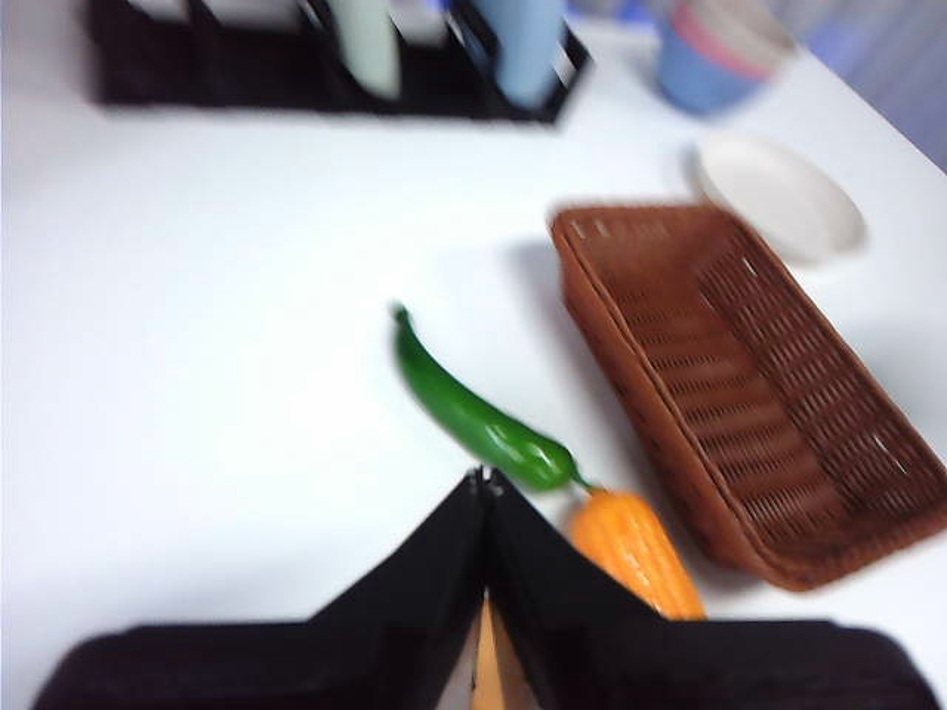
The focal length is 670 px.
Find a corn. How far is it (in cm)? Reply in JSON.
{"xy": [637, 546], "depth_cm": 33.3}
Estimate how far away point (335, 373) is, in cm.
40.2
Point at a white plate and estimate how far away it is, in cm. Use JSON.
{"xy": [783, 191], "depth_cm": 73.3}
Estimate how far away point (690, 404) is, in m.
0.456
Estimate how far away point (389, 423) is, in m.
0.394
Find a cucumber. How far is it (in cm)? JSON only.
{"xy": [475, 406], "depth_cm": 39.0}
